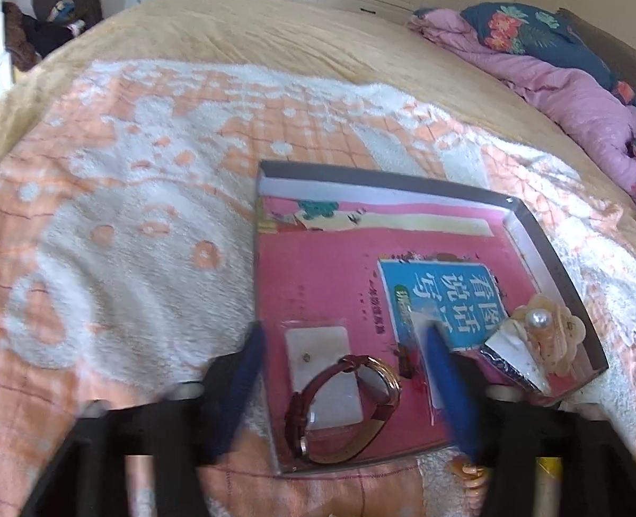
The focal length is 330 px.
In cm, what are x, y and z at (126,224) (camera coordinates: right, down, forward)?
(-15.7, -2.7, 23.2)

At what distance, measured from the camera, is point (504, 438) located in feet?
0.179

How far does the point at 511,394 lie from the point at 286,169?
237mm

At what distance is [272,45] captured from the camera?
1.914ft

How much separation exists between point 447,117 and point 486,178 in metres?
0.125

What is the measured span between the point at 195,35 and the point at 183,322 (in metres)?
0.675

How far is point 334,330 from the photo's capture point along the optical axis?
20.7cm

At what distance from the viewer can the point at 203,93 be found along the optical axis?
38.5 cm

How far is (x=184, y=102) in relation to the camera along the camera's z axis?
361 millimetres

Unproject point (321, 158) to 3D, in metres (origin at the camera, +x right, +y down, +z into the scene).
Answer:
(0.003, -0.110, 0.347)

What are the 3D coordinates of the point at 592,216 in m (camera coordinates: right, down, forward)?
(0.488, -0.074, 0.428)

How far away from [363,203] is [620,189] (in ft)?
3.346

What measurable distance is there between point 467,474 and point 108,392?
8.83 inches

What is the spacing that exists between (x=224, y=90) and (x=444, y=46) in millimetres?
1291

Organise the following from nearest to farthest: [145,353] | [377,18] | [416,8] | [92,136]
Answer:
[145,353], [92,136], [377,18], [416,8]

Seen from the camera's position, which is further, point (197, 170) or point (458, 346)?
point (197, 170)

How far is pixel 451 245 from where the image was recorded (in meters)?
0.299

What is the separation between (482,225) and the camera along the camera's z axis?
335mm

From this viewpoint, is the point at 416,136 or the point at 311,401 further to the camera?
the point at 416,136

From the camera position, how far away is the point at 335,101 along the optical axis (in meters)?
0.443

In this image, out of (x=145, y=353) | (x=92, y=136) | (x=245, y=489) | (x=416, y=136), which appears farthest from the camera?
(x=416, y=136)

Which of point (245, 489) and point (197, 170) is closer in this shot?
point (245, 489)

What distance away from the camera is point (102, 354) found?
0.163 m
